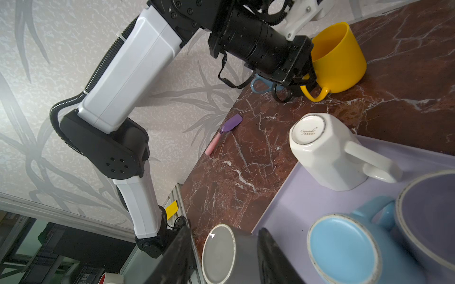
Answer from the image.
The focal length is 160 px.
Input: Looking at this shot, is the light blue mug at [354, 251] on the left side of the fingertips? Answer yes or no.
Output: no
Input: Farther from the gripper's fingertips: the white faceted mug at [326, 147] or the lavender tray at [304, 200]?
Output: lavender tray
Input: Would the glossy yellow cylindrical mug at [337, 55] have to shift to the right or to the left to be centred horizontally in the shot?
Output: left
